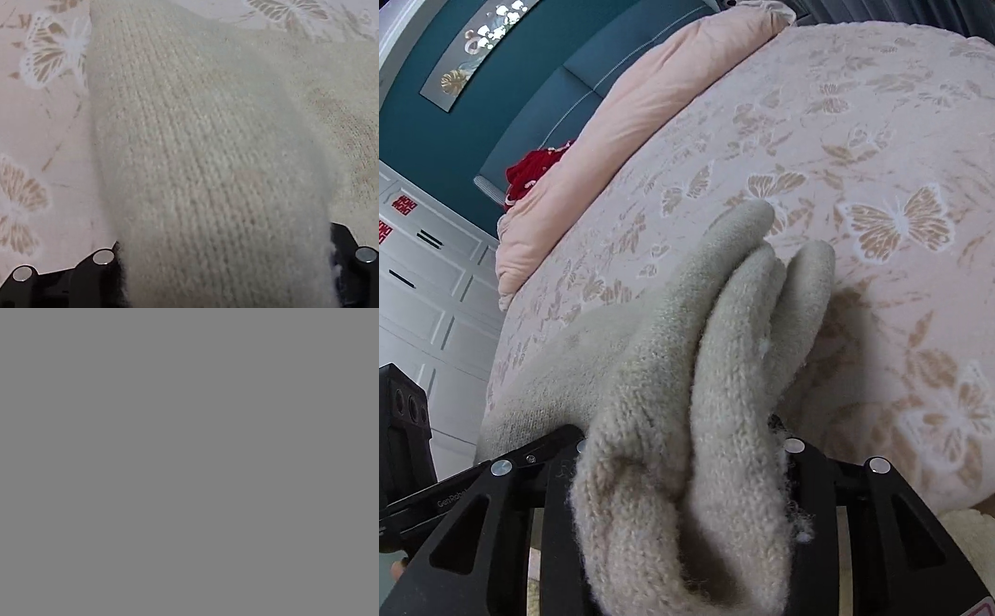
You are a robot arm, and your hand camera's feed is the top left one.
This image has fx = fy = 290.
Range to the spot at pixel [324, 13]? Looks like 35.0 centimeters.
From where this photo was taken, how far away is the spot at pixel [328, 11]? I'd estimate 35.5 centimeters.
How far would I have to move to get from the spot at pixel [328, 11] to the spot at pixel [309, 11] in a straight line? Somewhere around 4.4 centimeters.
how much behind the spot at pixel [284, 4] is the spot at pixel [371, 8] Around 6.7 centimeters, I think.
The spot at pixel [309, 11] or the spot at pixel [37, 93], which one's closer? The closer one is the spot at pixel [37, 93].
Range to the spot at pixel [35, 253]? 18.5 centimeters.
How far apart, point to point, are the spot at pixel [284, 4] and the spot at pixel [35, 253]? Roughly 38.6 centimeters.
